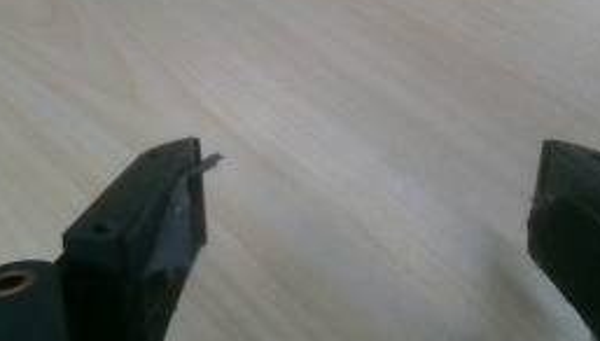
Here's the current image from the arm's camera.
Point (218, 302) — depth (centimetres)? roughly 12.5 centimetres
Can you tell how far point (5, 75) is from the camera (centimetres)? roughly 16.1 centimetres
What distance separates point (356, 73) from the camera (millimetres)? roughly 147 millimetres
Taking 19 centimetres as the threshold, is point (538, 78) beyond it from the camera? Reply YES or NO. NO
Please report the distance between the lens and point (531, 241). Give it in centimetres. roughly 10.7 centimetres
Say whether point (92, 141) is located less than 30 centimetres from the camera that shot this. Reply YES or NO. YES
